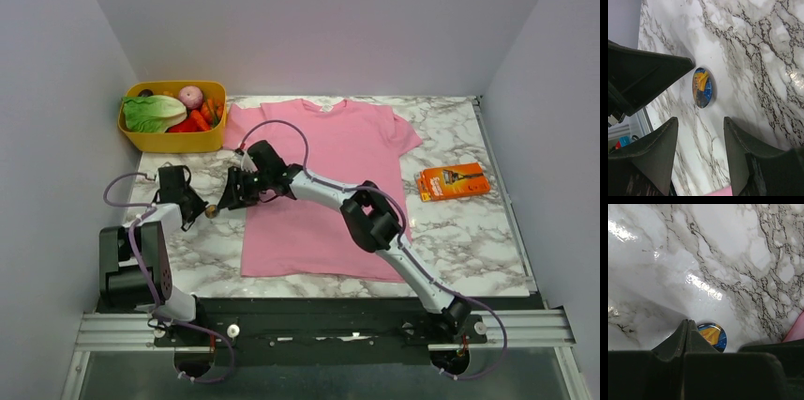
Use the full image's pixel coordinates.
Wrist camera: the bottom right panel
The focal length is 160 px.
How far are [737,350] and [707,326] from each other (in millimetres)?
54

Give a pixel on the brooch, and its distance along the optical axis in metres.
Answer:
[714, 335], 0.164 metres

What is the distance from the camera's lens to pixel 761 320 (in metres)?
0.190

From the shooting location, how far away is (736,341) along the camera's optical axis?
184 mm

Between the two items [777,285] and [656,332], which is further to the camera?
[777,285]

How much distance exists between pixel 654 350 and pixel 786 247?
170mm

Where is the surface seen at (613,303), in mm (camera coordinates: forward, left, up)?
(122, 74, -1)

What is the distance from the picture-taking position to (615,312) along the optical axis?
12.4cm

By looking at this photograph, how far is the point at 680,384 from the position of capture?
6.7 cm

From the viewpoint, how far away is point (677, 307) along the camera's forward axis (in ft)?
0.475

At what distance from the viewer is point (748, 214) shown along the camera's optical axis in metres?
0.149

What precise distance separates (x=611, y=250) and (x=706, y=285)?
8.2 centimetres

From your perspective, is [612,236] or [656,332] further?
[656,332]

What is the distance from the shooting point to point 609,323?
12.5cm

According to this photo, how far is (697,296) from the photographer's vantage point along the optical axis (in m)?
0.150

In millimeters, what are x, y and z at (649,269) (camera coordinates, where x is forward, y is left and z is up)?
(127, 46, 27)

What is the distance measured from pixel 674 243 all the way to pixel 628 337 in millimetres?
89

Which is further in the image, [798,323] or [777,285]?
[798,323]
